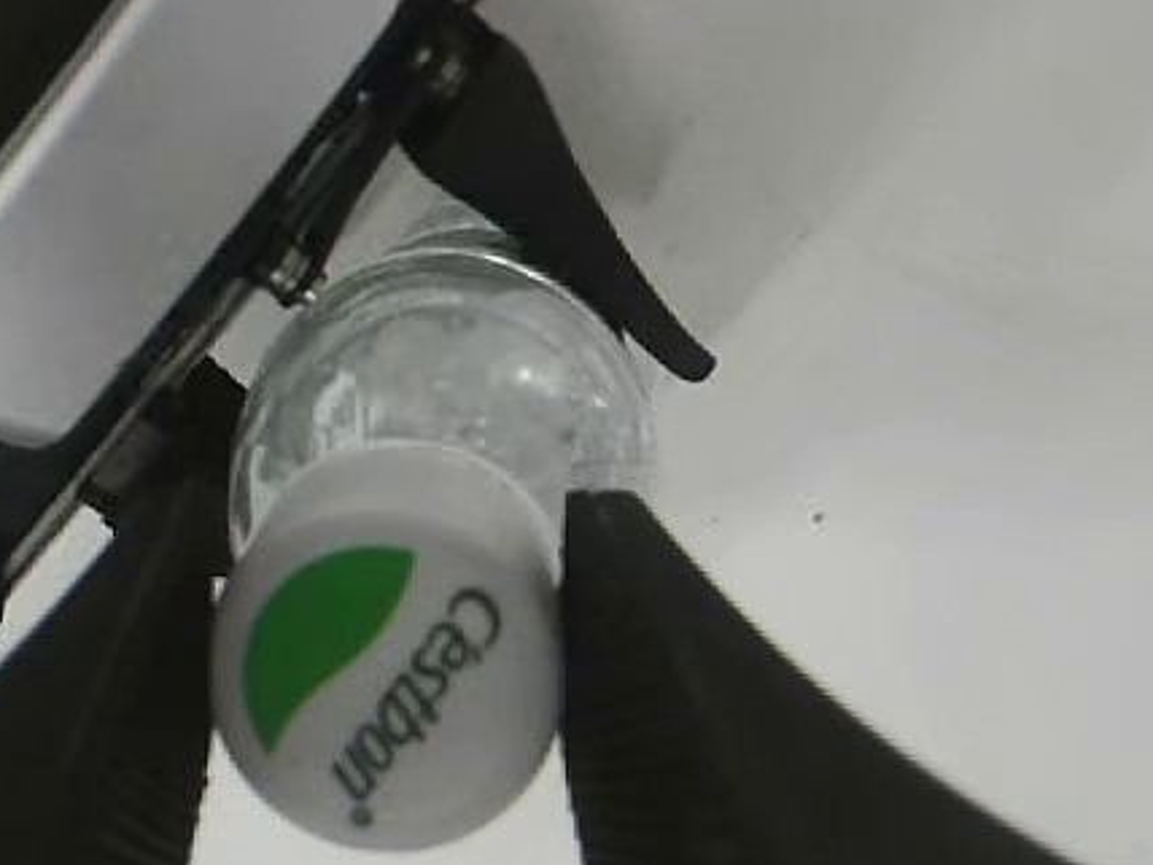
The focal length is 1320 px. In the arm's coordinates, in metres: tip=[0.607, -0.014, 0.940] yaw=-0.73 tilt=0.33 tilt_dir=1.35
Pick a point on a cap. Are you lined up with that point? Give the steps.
Cap: at (386, 680)
Going straight down, the gripper lands at: (393, 592)
Gap right in the image: about 0.002 m
Gap up in the image: about -0.001 m
Image right, in the arm's axes = (cos(yaw), sin(yaw)) = (cos(-0.73), sin(-0.73)) = (0.745, -0.667)
Image up, in the arm's axes = (-sin(yaw), cos(yaw)) = (0.667, 0.745)
Move = gap right * image right + gap up * image up = 0.002 * (0.745, -0.667) + (-0.001) * (0.667, 0.745) = (0.001, -0.002) m
New position = tip + move = (0.607, -0.014) + (0.001, -0.002) = (0.608, -0.016) m
Length of the move = sqrt(0.001^2 + (-0.002)^2) = 0.002 m
Lined up (within 0.02 m)? 0.002 < 0.02, so yes
